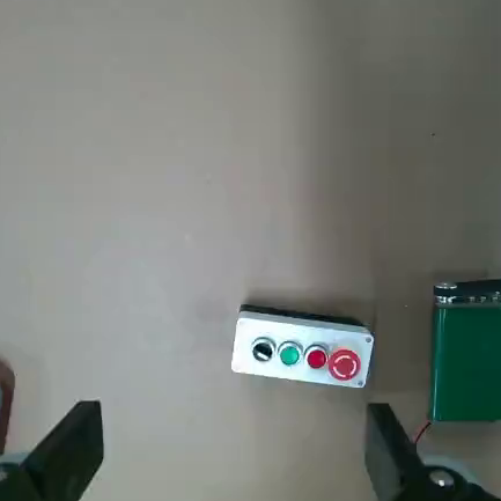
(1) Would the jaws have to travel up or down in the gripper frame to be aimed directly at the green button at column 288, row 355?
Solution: For pointing at the green button at column 288, row 355, the required vertical shift in the end effector's frame is down.
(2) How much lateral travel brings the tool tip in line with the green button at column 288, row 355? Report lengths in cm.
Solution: 3.5 centimetres right to line up with the green button at column 288, row 355.
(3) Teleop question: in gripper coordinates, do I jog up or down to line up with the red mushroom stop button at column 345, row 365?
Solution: For pointing at the red mushroom stop button at column 345, row 365, the required vertical shift in the gripper's frame is down.
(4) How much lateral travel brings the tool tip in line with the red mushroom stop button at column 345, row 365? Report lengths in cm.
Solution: 10.3 centimetres right to line up with the red mushroom stop button at column 345, row 365.
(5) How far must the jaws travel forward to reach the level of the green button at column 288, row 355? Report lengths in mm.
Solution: Approximately 381 millimetres.
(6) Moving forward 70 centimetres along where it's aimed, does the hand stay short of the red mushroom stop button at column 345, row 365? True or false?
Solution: false
